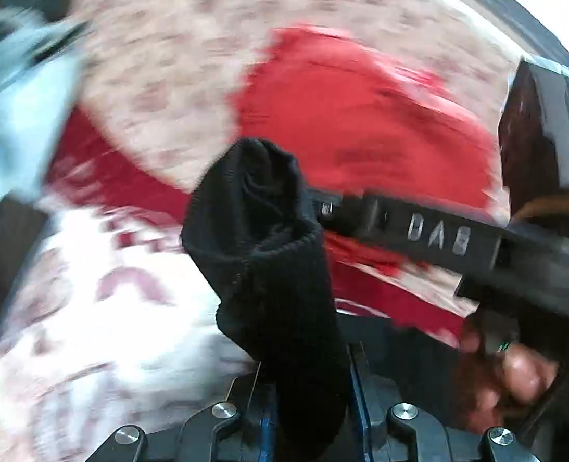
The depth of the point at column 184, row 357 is 21.7 cm.
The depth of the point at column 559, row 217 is 7.5 cm.
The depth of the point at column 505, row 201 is 55.8 cm.
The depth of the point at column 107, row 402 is 16.7 cm.
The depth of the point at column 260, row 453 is 6.4 cm.
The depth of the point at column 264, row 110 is 41.1 cm.
